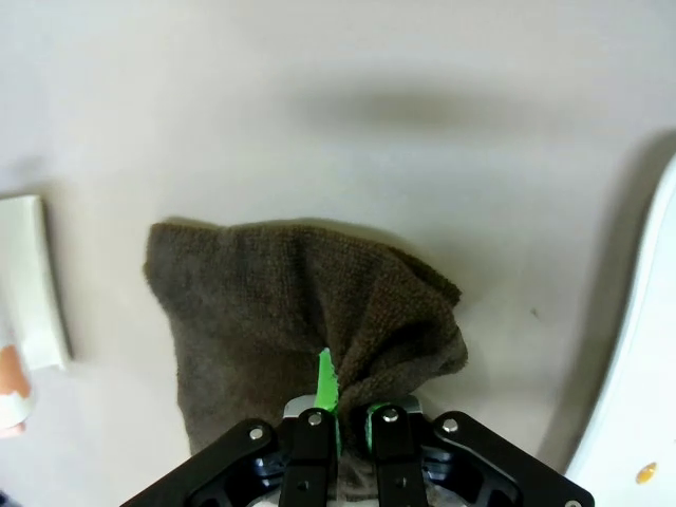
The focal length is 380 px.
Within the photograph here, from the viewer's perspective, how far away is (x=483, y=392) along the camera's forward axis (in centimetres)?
15.6

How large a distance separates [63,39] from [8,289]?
0.478 ft

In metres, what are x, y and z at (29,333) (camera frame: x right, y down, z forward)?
(-0.185, 0.044, 0.174)

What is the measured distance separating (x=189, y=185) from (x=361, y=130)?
0.08 metres

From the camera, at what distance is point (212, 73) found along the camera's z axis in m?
0.14

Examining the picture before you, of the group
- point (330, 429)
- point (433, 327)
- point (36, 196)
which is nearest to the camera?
point (330, 429)

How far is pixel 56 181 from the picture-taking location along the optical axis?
0.559 feet

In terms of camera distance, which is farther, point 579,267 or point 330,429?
point 579,267

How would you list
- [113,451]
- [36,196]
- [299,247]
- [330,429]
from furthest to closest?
[113,451] > [36,196] > [299,247] > [330,429]

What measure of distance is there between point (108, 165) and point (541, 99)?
0.20 metres

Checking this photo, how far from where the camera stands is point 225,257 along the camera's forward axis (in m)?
0.15

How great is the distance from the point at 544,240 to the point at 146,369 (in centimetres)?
20.5

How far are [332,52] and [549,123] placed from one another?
88mm

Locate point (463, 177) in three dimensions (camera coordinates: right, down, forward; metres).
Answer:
(0.047, -0.031, 0.137)

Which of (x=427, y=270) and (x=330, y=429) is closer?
(x=330, y=429)

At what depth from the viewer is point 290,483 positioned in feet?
0.24

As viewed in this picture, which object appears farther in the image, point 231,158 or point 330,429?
point 231,158

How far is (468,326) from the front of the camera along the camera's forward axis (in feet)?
0.49

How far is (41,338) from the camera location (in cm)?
18.0

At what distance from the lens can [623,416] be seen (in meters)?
0.15

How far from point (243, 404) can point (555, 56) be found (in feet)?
0.65

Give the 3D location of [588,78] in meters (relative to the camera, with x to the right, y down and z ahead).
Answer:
(0.100, -0.072, 0.118)

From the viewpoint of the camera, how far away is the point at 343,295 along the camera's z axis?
0.13m
